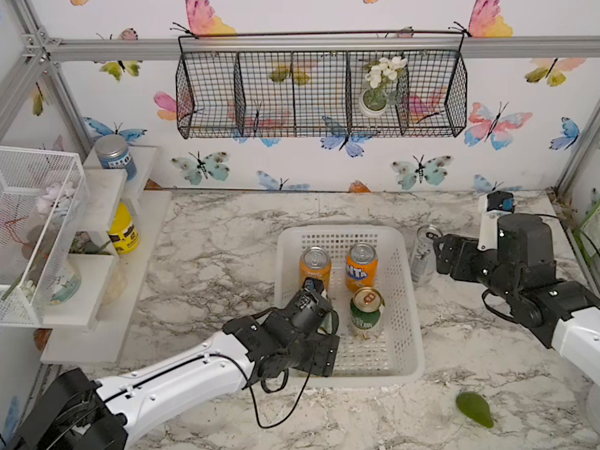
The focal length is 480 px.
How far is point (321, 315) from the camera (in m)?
0.674
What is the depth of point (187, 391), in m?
0.509
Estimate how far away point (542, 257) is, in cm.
61.9
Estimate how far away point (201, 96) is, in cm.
102.1
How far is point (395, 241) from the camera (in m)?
1.009
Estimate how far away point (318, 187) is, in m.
1.242
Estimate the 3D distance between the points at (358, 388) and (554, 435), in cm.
35.5
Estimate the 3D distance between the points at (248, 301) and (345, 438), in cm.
34.3
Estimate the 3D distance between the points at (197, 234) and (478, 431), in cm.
73.0
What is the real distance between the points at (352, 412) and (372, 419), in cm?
3.8
